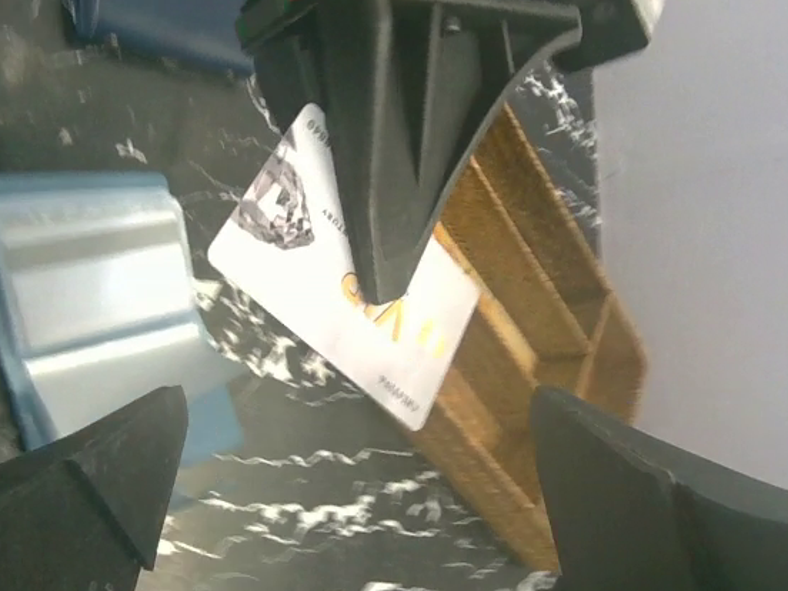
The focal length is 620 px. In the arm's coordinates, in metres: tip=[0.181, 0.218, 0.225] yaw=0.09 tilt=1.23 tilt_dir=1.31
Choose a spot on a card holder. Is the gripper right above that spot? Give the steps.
Card holder: pixel (164, 12)
Spot straight below the gripper: (45, 424)
Offset right in the picture: about 0.031 m
Offset up in the picture: about 0.226 m
Picture right, in the arm's axes = (cos(yaw), sin(yaw)) = (cos(0.09), sin(0.09)) = (0.996, 0.090)
Picture up, in the arm's axes = (-sin(yaw), cos(yaw)) = (-0.090, 0.996)
Move = offset right * picture right + offset up * picture up = 0.031 * (0.996, 0.090) + 0.226 * (-0.090, 0.996) = (0.011, 0.228) m
Target = tip + move = (0.181, 0.218) + (0.011, 0.228) = (0.192, 0.446) m
Distance to move = sqrt(0.011^2 + 0.228^2) = 0.228 m
Lined up (within 0.02 m)? 0.228 >= 0.02, so no
